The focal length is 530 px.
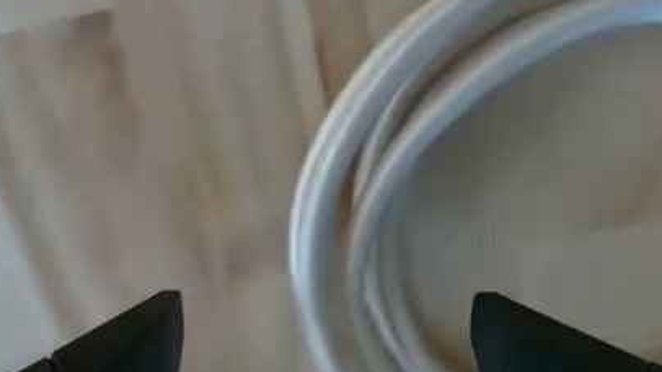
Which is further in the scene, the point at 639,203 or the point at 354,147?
the point at 639,203

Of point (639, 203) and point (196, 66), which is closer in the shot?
point (196, 66)

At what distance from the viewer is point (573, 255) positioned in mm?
161

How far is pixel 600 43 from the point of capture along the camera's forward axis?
14.2cm

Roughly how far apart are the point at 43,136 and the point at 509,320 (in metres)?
0.12

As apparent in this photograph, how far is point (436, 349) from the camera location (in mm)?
168

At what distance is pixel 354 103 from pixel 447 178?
0.118ft

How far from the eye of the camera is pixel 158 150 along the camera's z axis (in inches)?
5.59

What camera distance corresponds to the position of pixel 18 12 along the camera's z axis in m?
0.13

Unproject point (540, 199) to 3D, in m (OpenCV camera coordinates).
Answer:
(0.058, 0.004, 0.155)

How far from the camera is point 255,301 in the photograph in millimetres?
159

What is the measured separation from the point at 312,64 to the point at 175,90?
36 millimetres

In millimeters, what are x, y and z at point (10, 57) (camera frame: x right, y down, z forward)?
(-82, -33, 131)

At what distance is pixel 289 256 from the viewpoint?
155mm

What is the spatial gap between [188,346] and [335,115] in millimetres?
87

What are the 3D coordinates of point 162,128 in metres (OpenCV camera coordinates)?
(-0.045, -0.015, 0.140)

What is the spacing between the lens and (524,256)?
0.16 metres

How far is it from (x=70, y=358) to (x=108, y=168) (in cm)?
8.3

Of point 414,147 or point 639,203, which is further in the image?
point 639,203

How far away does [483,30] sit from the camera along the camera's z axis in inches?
5.22

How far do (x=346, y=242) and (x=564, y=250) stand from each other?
66 mm
